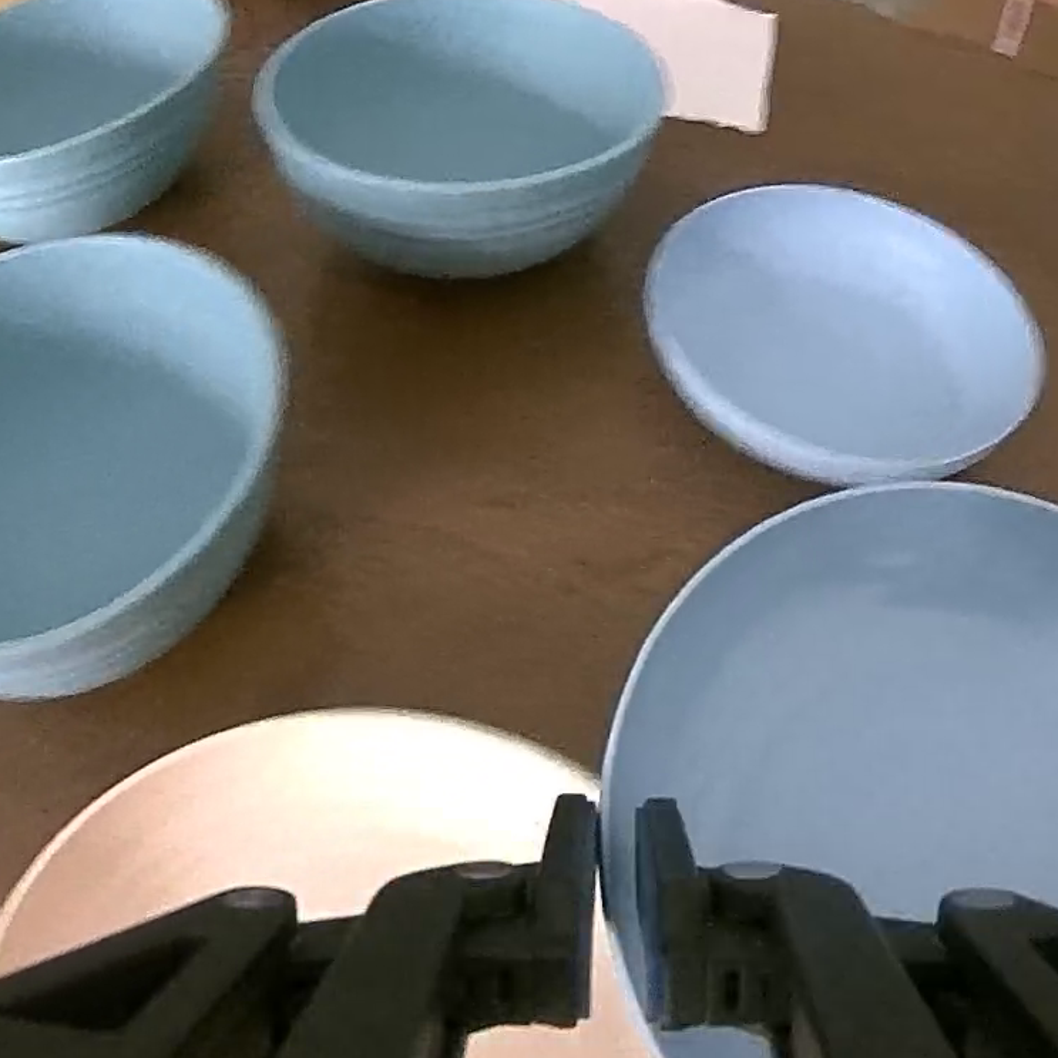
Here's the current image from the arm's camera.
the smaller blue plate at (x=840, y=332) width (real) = 14.3 centimetres
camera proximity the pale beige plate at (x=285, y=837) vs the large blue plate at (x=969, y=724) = the large blue plate
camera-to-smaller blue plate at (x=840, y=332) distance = 39.3 centimetres
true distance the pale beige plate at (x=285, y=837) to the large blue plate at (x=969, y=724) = 17.0 centimetres
